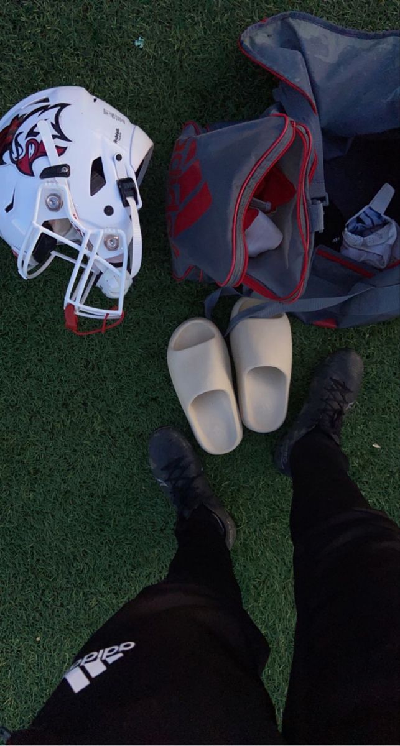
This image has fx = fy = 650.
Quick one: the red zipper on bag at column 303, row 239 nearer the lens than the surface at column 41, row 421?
yes

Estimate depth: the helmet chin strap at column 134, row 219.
around 107 cm

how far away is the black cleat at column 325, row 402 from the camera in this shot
around 136 cm

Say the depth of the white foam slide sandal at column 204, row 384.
around 132 cm

